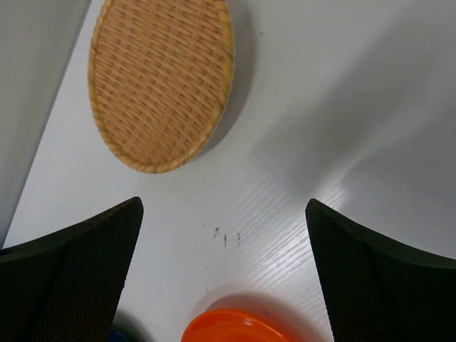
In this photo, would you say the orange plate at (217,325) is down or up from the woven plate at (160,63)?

Down

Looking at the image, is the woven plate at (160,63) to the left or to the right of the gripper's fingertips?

Left

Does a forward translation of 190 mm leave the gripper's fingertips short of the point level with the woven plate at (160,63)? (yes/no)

No

